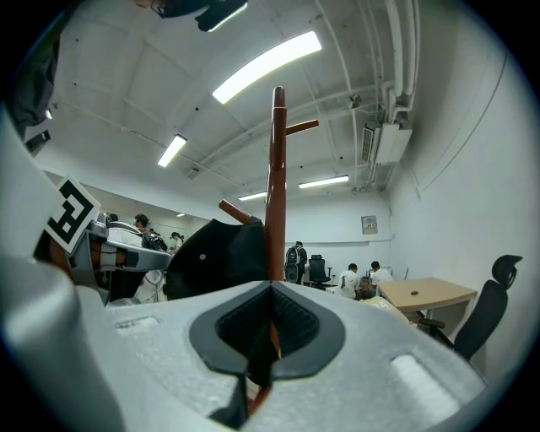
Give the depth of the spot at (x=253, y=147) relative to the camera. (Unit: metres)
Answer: 2.78 m
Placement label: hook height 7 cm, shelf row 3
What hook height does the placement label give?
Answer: The label gives a hook height of 7 cm.
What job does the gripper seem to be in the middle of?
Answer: Seemingly hanging or removing a cap on a rack
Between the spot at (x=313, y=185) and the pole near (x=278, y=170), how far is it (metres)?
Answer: 3.14 m
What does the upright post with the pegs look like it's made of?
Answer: Probably wood, with a glossy finish
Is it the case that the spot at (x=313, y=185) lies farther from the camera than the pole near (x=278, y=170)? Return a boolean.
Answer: true
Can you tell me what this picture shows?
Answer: A wide-angle view from a gripper shows a reddish-brown upright post with pegs and a black cap on it, in a white-walled room with desks, office chairs and several people.
